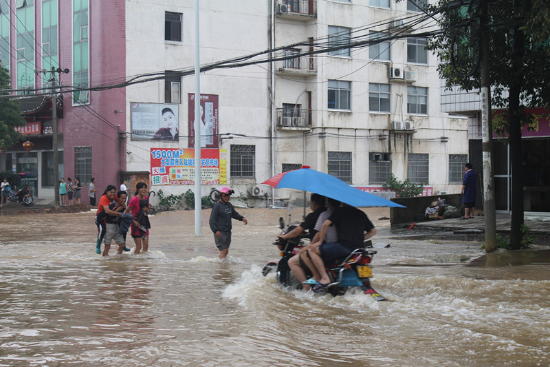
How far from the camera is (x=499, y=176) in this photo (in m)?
18.6

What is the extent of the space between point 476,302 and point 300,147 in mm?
29062

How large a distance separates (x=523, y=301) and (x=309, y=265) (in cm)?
281

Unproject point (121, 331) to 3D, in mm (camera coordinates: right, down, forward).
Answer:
(-1578, 1518, 5922)

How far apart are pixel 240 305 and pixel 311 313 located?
958mm

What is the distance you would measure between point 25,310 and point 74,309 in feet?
1.89

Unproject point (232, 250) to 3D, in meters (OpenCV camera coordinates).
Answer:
(-1.07, 1.71, 14.62)

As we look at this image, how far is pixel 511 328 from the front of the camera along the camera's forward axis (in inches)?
239

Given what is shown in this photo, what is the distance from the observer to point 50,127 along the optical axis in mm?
35500

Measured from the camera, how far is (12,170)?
1492 inches

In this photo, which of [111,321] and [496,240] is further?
[496,240]

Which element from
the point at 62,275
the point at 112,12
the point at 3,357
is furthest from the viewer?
the point at 112,12

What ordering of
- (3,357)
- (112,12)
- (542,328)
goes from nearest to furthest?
(3,357) < (542,328) < (112,12)

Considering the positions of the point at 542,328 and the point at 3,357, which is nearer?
the point at 3,357

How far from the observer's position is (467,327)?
611cm

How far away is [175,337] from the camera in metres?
5.70

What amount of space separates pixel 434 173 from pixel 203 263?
30.1 metres

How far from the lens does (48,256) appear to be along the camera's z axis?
13016 mm

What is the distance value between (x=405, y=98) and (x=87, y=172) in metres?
20.7

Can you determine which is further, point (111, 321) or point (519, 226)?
point (519, 226)

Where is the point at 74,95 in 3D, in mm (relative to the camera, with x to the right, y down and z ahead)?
(-11732, -5152, 33750)

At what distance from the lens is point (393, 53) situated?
37.9 metres

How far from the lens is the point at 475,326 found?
613 cm
